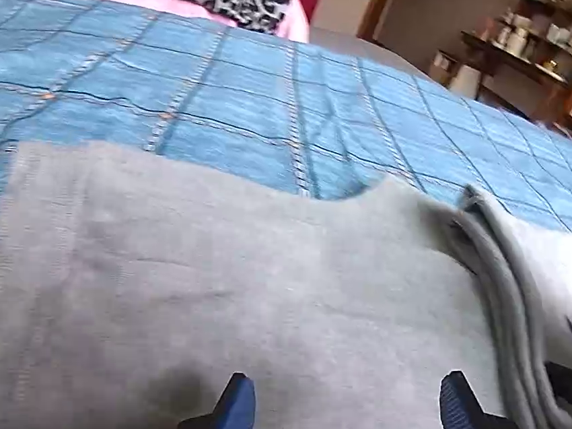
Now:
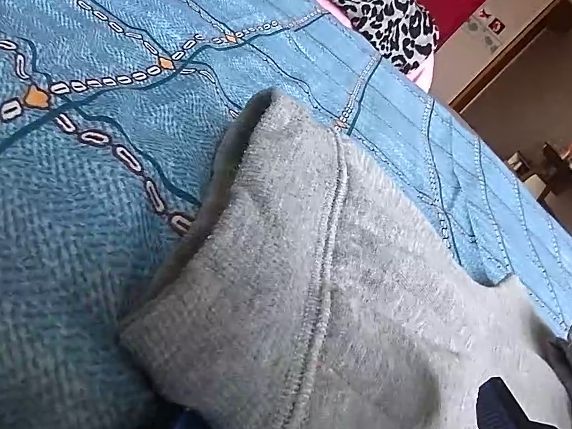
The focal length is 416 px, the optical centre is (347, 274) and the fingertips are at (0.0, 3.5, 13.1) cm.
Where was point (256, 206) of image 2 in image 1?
out of view
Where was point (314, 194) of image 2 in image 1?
[50, 216]
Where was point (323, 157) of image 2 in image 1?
[62, 179]
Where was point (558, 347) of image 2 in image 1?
[456, 226]
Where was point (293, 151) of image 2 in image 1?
[25, 191]
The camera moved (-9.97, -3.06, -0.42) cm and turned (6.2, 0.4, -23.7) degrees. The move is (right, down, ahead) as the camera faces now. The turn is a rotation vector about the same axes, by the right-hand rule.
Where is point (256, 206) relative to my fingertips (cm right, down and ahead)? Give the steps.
In image 1: out of view, so can't triangulate
Depth ≈ 12.7 cm
Right of the camera = (x - centre x) · depth / focal length = (256 - 347) · 12.7 / 416 = -2.8 cm
Down from the camera = (y - centre y) · depth / focal length = (206 - 274) · 12.7 / 416 = -2.1 cm
Offset = (right, down, depth) - fingertips = (-2.8, -2.1, 12.7) - (0.0, 3.5, 13.1) = (-2.8, -5.6, -0.4) cm
Between the fingers? no
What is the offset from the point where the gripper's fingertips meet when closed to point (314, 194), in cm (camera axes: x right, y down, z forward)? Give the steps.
In image 1: (50, 216)
Lens distortion: too large to triangulate
Depth ≈ 14.9 cm
Right of the camera = (x - centre x) · depth / focal length = (314 - 347) · 14.9 / 416 = -1.2 cm
Down from the camera = (y - centre y) · depth / focal length = (194 - 274) · 14.9 / 416 = -2.9 cm
Offset = (right, down, depth) - fingertips = (-1.2, -2.9, 14.9) - (0.0, 3.5, 13.1) = (-1.2, -6.4, 1.8) cm
Between the fingers? no
